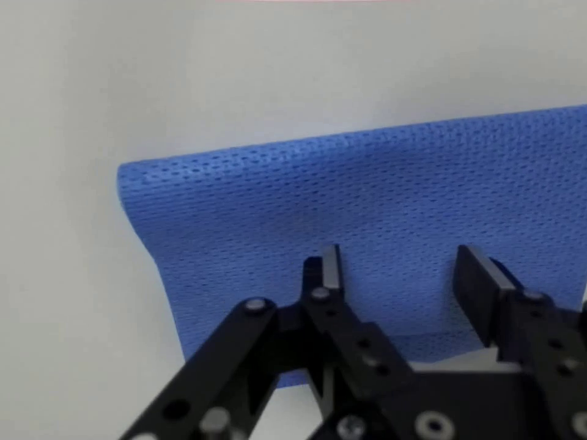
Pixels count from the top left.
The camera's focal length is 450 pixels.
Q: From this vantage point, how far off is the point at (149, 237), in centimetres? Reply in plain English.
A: That's 16.8 cm.
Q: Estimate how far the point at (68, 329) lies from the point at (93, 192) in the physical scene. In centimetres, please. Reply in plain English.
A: approx 7.5 cm
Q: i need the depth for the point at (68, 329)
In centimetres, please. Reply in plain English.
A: 21.3 cm, roughly.
